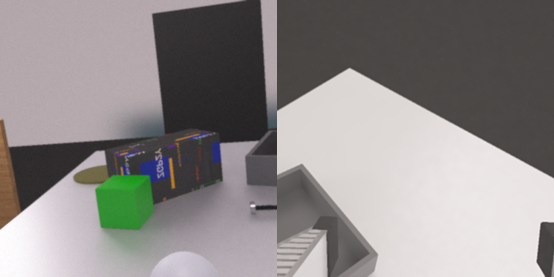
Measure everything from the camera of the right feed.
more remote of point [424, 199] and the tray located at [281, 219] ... point [424, 199]
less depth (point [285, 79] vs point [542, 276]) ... point [542, 276]
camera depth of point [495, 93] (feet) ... 7.9
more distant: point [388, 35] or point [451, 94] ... point [388, 35]
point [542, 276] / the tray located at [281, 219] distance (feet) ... 1.2
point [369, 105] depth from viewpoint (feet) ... 2.1
